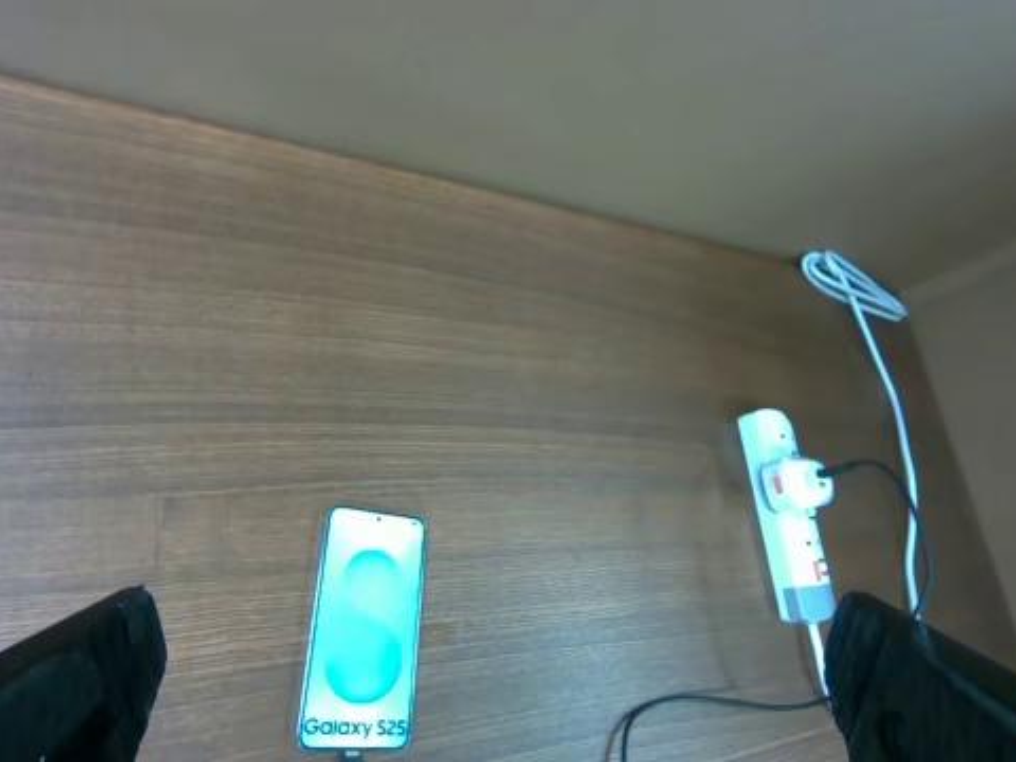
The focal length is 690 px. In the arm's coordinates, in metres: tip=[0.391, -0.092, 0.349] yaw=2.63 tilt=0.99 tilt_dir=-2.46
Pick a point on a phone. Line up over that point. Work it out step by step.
Phone: pixel (356, 716)
Spot straight below the gripper: (184, 676)
Offset right in the picture ~ 0.100 m
Offset up in the picture ~ -0.019 m
Picture right, in the arm's axes = (cos(yaw), sin(yaw)) = (cos(2.63), sin(2.63)) = (-0.872, 0.490)
Picture up, in the arm's axes = (-sin(yaw), cos(yaw)) = (-0.490, -0.872)
Move = offset right * picture right + offset up * picture up = 0.100 * (-0.872, 0.490) + (-0.019) * (-0.490, -0.872) = (-0.078, 0.066) m
New position = tip + move = (0.391, -0.092) + (-0.078, 0.066) = (0.313, -0.026) m
Length of the move = sqrt((-0.078)**2 + 0.066**2) = 0.102 m
Lined up before moving (within 0.02 m)? 0.102 >= 0.02, so no
